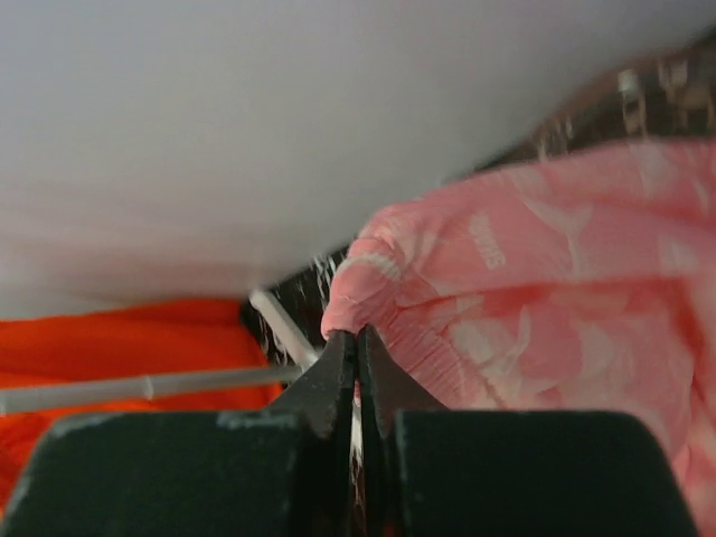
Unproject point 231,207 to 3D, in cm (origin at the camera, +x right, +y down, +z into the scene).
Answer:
(-14.1, -7.1, 46.9)

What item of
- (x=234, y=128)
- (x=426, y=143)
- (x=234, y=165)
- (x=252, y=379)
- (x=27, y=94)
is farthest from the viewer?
(x=252, y=379)

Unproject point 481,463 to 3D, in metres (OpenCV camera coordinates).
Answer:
(0.009, 0.014, 0.032)

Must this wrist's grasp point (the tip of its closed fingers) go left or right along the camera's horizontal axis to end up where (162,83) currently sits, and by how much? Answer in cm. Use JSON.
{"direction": "left", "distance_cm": 13.7}

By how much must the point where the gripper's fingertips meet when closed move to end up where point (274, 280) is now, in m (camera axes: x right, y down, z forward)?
(-0.139, -0.008, 0.554)

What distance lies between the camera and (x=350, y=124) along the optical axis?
0.388m

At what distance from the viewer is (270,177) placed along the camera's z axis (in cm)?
43.4

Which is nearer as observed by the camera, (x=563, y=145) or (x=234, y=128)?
(x=234, y=128)

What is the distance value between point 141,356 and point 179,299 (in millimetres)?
106

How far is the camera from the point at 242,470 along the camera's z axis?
3.2 cm

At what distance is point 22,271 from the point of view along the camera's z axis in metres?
0.491

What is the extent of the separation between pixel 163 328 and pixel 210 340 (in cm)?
7.5

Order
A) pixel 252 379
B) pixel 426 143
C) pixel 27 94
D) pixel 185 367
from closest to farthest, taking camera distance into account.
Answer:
pixel 27 94 < pixel 426 143 < pixel 252 379 < pixel 185 367

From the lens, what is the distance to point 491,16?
12.20 inches

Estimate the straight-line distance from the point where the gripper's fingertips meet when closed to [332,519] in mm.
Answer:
85

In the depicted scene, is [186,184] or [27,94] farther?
[186,184]

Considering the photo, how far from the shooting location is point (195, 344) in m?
0.675

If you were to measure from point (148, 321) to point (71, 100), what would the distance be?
41.5 centimetres

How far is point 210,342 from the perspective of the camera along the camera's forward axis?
69.5 cm

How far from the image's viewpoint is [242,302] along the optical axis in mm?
769

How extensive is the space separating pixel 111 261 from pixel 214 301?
0.226m

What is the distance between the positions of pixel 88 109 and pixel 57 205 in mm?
136

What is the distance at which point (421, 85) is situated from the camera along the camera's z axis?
36.0 centimetres

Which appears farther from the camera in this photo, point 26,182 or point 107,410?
point 107,410

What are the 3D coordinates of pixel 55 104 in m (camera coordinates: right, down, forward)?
(-0.212, -0.117, 0.299)

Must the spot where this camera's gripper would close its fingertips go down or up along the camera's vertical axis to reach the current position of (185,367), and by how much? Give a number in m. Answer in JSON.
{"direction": "down", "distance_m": 0.118}

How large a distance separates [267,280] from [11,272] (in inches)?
12.66
